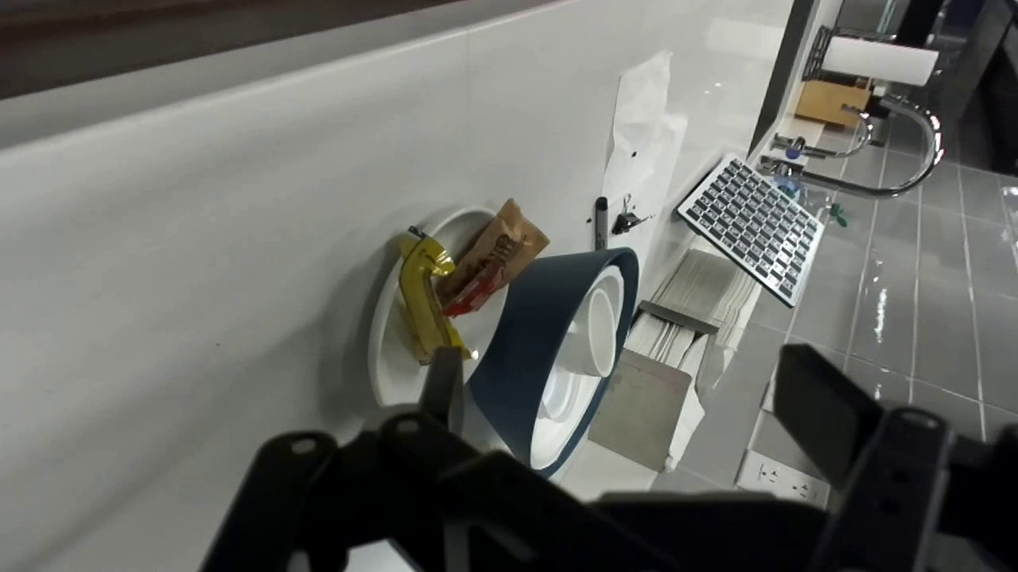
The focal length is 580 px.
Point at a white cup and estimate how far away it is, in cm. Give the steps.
Location: (584, 358)
Endpoints: (581, 373), (607, 295)
Apparent size = √((607 − 581)² + (373 − 295)²) = 82 px
Physical size ≈ 5.9 cm
Depth = focal length × physical size / apparent size = 580 × 5.9 / 82 = 41.7 cm
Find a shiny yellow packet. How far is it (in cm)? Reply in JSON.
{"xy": [429, 263], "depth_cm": 25.5}
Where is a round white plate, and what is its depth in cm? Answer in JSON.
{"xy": [553, 431], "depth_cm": 46.7}
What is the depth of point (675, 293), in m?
0.938
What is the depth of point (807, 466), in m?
0.855
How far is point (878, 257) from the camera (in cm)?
148.0
